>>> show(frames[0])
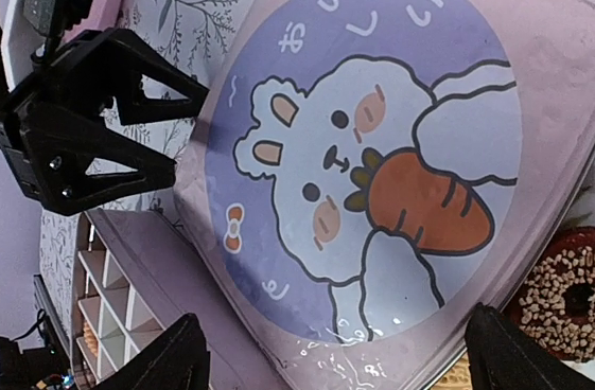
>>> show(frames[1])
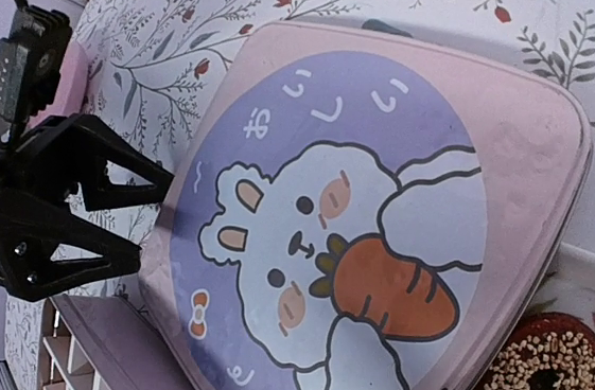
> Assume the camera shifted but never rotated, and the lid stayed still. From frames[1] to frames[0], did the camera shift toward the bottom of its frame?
Yes
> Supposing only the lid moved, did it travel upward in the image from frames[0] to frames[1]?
No
